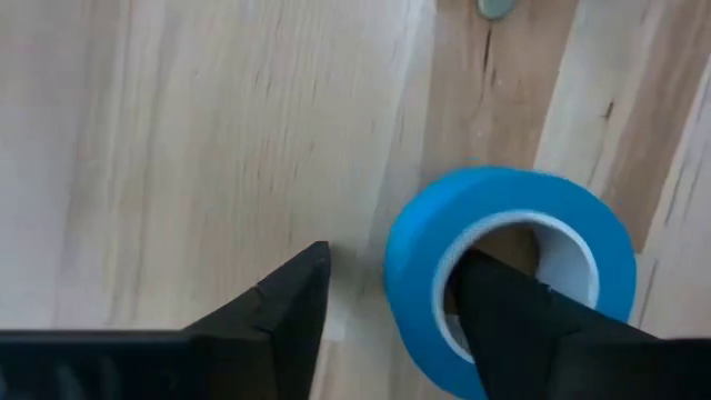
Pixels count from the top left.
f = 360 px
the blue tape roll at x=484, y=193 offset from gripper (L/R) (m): 0.018 to the right
